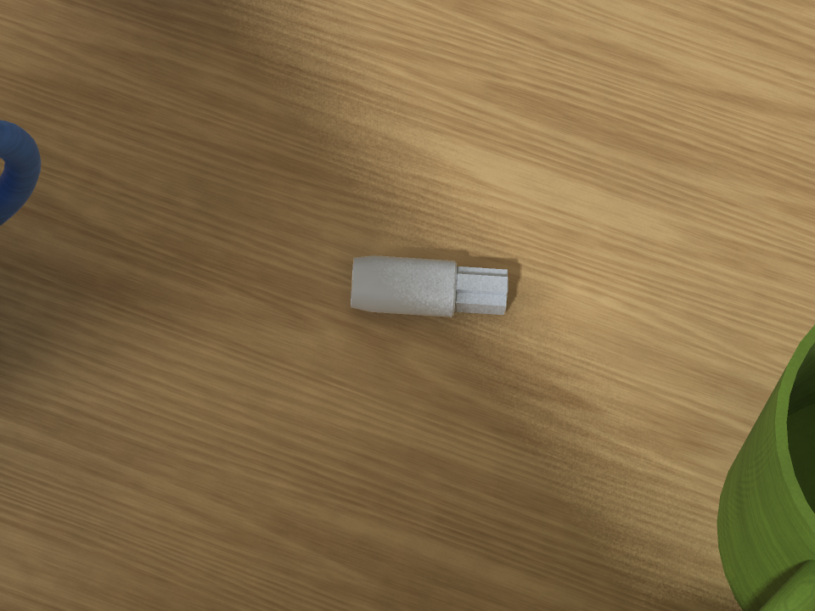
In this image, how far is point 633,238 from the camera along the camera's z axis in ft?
2.362

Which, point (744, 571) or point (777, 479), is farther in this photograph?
point (744, 571)

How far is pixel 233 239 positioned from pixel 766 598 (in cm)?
18.7

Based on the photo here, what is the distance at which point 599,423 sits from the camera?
2.283ft

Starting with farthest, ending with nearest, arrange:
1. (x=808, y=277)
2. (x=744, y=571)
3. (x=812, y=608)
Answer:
1. (x=808, y=277)
2. (x=744, y=571)
3. (x=812, y=608)

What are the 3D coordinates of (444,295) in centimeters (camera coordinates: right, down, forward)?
(1.1, -0.3, 69.6)

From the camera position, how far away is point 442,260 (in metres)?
0.704

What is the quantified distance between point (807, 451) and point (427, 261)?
4.80 inches

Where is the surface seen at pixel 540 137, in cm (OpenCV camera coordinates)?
(4.0, -5.1, 73.1)

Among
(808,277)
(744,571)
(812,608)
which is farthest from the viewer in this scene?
(808,277)

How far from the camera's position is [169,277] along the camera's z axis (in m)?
0.706

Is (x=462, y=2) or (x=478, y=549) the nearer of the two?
(x=478, y=549)

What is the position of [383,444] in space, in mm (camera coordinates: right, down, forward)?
(-7, 40, 689)

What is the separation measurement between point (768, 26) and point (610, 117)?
0.061m

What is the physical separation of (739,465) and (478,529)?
7.6cm

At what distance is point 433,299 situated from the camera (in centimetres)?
69.6

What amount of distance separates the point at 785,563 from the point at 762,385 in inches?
3.45

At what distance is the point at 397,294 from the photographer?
696 millimetres

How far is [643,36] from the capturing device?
29.42 inches

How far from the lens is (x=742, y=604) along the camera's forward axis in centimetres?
67.4

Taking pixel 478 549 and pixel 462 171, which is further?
pixel 462 171

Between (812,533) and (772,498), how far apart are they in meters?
0.021

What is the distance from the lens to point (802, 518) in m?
0.602
